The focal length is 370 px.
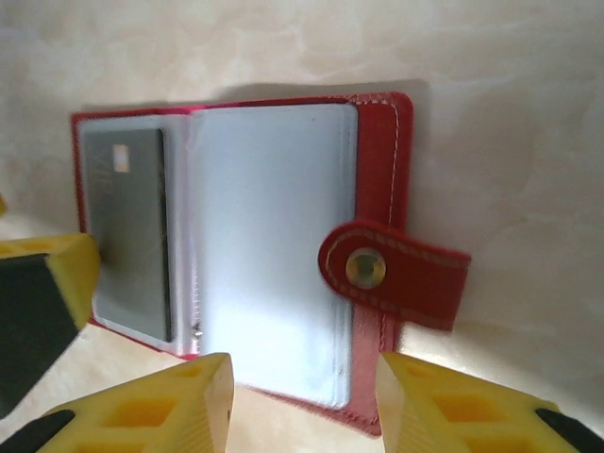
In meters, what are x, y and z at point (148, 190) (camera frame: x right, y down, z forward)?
(-0.060, -0.016, 0.145)

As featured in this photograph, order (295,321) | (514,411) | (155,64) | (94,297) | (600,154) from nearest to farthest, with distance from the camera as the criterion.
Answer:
(514,411) → (600,154) → (295,321) → (155,64) → (94,297)

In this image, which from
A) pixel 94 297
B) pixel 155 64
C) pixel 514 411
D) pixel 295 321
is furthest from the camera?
pixel 94 297

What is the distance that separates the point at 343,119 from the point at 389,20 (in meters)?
0.03

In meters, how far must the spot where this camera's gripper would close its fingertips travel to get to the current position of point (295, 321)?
0.03

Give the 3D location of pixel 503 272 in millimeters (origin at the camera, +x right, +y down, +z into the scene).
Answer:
(53, 11, 97)

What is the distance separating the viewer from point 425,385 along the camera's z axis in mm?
72

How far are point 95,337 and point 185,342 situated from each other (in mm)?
83

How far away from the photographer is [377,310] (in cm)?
10.3

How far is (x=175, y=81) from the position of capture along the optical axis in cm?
14.5

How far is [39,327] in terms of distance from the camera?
0.13m

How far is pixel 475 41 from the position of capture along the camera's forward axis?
93 mm

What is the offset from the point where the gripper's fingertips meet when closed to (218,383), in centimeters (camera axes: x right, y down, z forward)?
(-1.9, -0.2, -1.2)

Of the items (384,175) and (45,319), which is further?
(45,319)

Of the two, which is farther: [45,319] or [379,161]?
[45,319]

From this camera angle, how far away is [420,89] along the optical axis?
10.1 centimetres

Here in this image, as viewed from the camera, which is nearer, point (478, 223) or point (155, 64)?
point (478, 223)

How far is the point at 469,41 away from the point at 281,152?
0.06 meters

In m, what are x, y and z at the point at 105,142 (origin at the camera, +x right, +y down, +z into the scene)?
(-0.084, -0.037, 0.157)

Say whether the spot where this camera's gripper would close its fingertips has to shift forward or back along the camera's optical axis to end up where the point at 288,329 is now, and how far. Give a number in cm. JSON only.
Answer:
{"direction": "forward", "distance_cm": 2.6}

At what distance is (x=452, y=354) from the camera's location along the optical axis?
106 mm

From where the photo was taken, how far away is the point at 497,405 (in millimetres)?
65

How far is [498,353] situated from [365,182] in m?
0.06

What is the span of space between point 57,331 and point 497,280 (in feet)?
0.49

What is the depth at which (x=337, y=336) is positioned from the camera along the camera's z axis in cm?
11.3

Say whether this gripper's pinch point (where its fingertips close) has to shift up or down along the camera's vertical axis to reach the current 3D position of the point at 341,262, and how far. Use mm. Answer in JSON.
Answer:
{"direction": "up", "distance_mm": 26}

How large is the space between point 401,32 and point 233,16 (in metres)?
0.06
